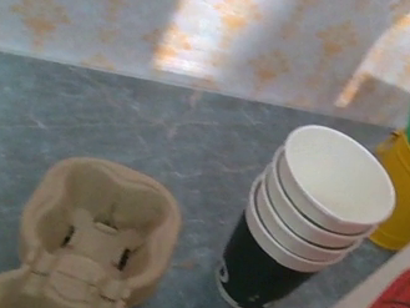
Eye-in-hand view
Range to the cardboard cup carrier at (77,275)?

That's 31.5 centimetres.

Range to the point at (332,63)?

That's 66.5 centimetres.

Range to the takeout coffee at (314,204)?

That's 30.7 centimetres.

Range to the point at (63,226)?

That's 37.1 centimetres.

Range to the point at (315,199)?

That's 30.8 centimetres.

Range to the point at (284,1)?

That's 58.4 centimetres.

